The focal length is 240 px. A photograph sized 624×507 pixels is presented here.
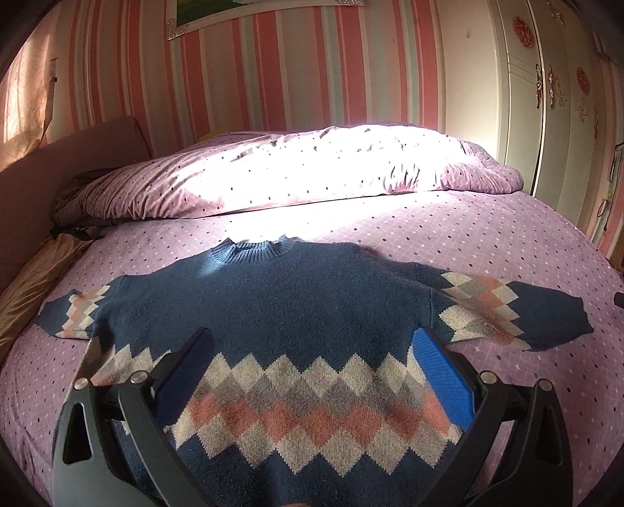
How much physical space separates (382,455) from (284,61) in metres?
1.72

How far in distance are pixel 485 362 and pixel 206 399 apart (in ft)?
1.15

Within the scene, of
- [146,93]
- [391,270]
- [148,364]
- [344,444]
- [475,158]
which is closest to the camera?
[344,444]

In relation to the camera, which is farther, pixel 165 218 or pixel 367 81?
pixel 367 81

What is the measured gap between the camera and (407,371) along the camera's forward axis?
0.24 m

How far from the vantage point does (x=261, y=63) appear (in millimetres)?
1126

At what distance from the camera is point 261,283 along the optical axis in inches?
15.15

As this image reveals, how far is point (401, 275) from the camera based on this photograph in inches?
14.29

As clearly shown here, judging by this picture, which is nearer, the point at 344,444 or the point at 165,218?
the point at 344,444

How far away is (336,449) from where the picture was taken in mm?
173

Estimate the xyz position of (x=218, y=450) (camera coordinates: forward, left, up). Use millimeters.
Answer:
(163, 92, -190)

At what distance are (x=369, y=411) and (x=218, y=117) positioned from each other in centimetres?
170.7

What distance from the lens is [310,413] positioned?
0.689 ft

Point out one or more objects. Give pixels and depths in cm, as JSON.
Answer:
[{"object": "small blue knitted sweater", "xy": [296, 312], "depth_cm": 33.1}, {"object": "rumpled duvet", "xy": [296, 168], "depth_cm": 65.2}]

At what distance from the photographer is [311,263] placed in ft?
1.36

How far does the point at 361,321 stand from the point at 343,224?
0.29 m

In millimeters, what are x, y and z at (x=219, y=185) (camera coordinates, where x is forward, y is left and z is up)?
(637, 270, 206)

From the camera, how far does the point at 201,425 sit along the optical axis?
186 millimetres
